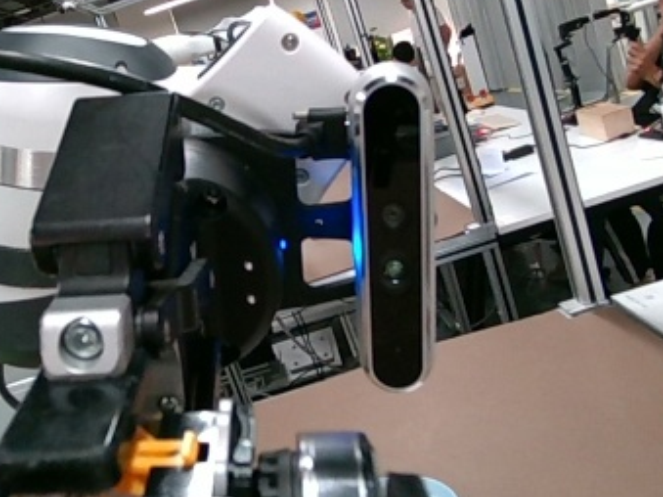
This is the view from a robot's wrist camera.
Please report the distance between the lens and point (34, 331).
293 mm
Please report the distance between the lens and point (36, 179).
267 mm
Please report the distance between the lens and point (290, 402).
1308 mm
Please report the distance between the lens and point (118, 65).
266 mm
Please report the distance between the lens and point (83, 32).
273 mm
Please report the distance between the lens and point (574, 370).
1144 mm
